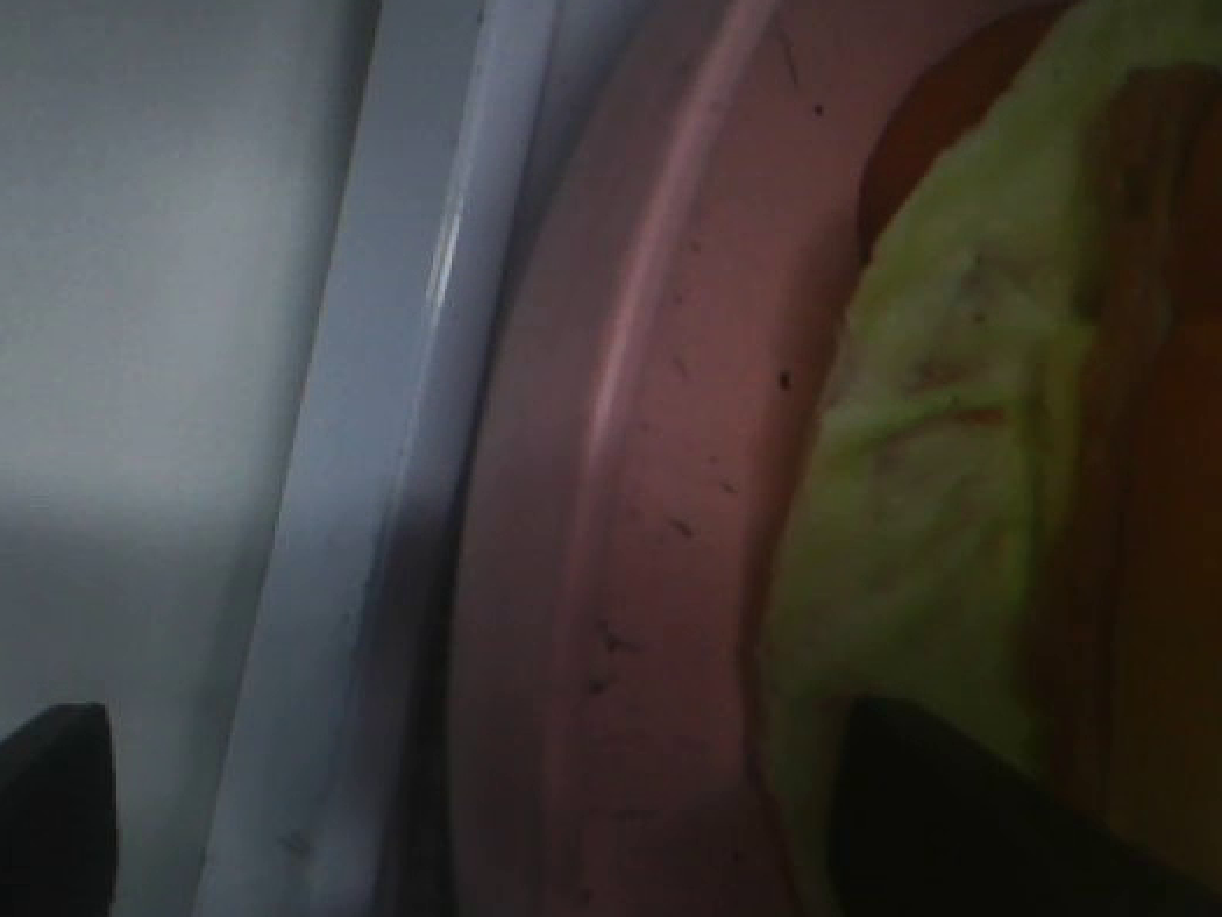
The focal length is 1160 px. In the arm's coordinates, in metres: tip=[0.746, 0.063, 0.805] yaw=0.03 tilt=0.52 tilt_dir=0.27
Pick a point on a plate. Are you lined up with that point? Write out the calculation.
Plate: pixel (631, 578)
Spot straight below the gripper: (473, 786)
Error right in the image ≈ 0.012 m
Error up in the image ≈ 0.024 m
Image right, in the arm's axes = (cos(yaw), sin(yaw)) = (cos(0.03), sin(0.03)) = (1.000, 0.030)
Image up, in the arm's axes = (-sin(yaw), cos(yaw)) = (-0.030, 1.000)
Move = error right × image right + error up × image up = 0.012 × (1.000, 0.030) + 0.024 × (-0.030, 1.000) = (0.011, 0.024) m
New position = tip + move = (0.746, 0.063) + (0.011, 0.024) = (0.757, 0.087) m
Length of the move = √(0.011² + 0.024²) = 0.026 m
Lined up (within 0.02 m)? 0.026 ≥ 0.02, so no
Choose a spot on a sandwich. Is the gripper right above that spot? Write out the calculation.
Sandwich: pixel (955, 441)
Spot straight below the gripper: (473, 786)
Error right in the image ≈ 0.042 m
Error up in the image ≈ 0.037 m
Image right, in the arm's axes = (cos(yaw), sin(yaw)) = (cos(0.03), sin(0.03)) = (1.000, 0.030)
Image up, in the arm's axes = (-sin(yaw), cos(yaw)) = (-0.030, 1.000)
Move = error right × image right + error up × image up = 0.042 × (1.000, 0.030) + 0.037 × (-0.030, 1.000) = (0.041, 0.038) m
New position = tip + move = (0.746, 0.063) + (0.041, 0.038) = (0.787, 0.101) m
Length of the move = √(0.041² + 0.038²) = 0.056 m
Lined up (within 0.02 m)? 0.056 ≥ 0.02, so no
